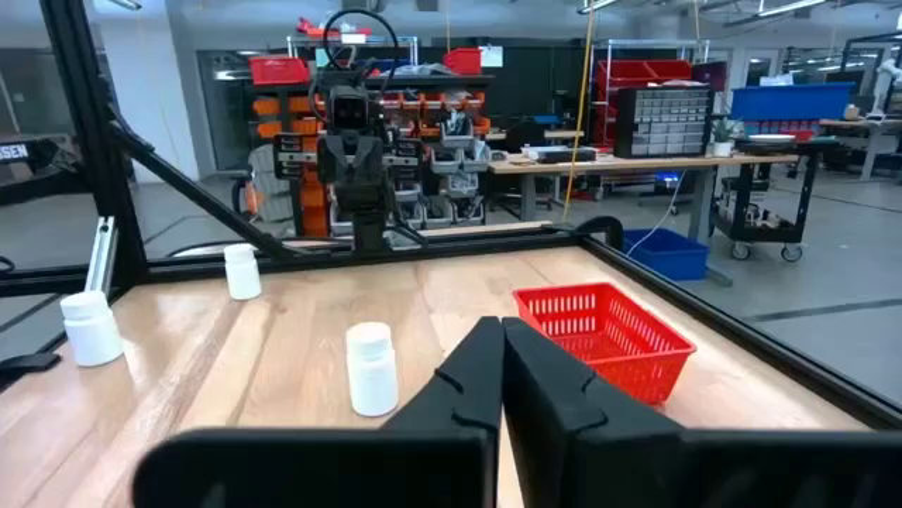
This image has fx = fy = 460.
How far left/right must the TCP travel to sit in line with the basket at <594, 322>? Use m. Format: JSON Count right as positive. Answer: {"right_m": 0.143}
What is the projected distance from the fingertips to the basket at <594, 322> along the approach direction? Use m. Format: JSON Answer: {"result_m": 0.343}
